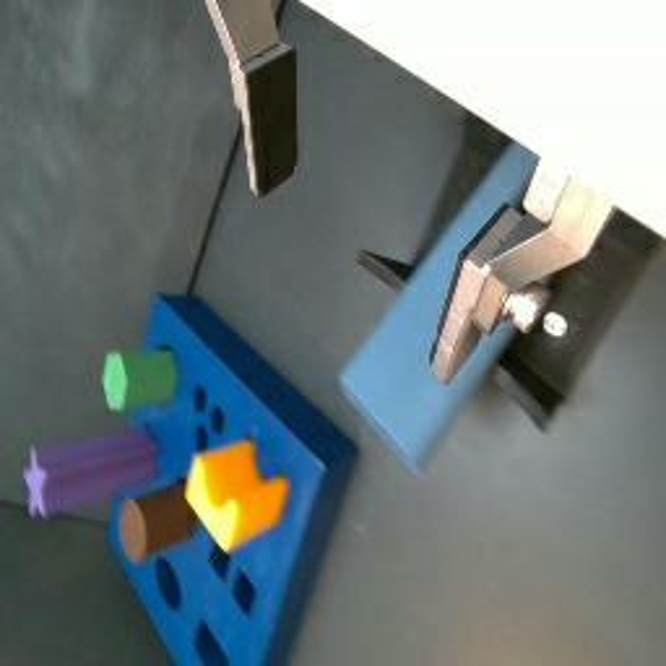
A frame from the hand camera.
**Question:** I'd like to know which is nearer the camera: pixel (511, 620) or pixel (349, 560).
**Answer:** The closer one is pixel (511, 620).

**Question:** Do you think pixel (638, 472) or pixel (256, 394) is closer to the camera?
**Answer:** Pixel (638, 472) is in front.

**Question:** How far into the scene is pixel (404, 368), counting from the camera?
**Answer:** Around 20.2 centimetres.

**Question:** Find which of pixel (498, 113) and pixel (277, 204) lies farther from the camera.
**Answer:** Pixel (277, 204) is the more distant one.

